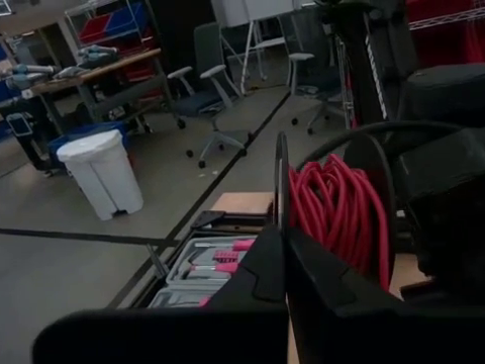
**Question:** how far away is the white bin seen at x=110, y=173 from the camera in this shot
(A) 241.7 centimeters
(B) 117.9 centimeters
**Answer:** A

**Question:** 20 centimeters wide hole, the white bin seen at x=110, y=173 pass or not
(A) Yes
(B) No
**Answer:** B

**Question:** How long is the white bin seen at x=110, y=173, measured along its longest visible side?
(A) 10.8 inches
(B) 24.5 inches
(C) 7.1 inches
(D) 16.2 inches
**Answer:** B

